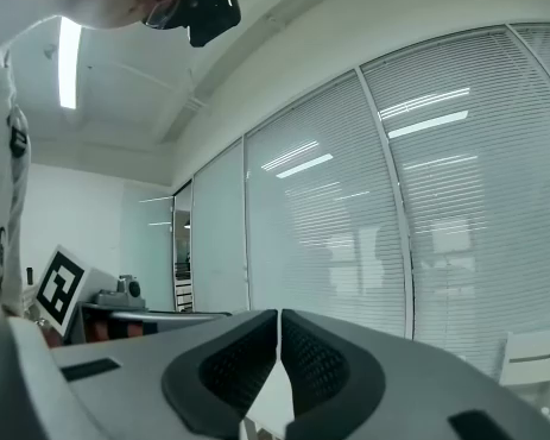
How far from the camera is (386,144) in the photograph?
763 millimetres

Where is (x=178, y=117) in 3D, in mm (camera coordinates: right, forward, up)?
(-1668, 2688, 1769)

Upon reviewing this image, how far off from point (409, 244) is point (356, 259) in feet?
0.87

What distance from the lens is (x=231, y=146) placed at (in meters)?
1.75

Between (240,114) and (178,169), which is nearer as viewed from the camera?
(240,114)

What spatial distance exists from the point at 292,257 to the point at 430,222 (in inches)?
30.43

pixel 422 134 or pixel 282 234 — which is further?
pixel 282 234

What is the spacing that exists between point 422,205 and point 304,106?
1.02m

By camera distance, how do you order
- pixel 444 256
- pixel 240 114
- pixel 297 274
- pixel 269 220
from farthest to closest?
pixel 240 114, pixel 269 220, pixel 297 274, pixel 444 256

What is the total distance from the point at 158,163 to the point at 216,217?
220.8cm

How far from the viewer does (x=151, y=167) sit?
2.85 metres

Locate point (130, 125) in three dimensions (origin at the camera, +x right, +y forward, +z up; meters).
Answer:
(-2.624, 2.566, 1.707)

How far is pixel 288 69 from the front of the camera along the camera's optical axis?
4.278 feet

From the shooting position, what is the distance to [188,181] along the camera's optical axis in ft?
8.18

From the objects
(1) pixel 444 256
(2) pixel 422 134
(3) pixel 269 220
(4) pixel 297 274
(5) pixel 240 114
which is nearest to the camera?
(1) pixel 444 256

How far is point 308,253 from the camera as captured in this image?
1.03m

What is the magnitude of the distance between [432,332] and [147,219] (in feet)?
11.40

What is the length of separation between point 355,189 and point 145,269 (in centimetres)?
304.8

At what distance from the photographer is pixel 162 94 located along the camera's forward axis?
215.3 cm

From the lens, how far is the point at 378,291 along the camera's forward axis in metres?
0.75

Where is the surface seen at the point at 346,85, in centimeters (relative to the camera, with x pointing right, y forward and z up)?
(44.7, 95.7, 87.8)

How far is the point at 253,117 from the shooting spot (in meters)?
1.52

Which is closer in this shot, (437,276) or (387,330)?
(437,276)
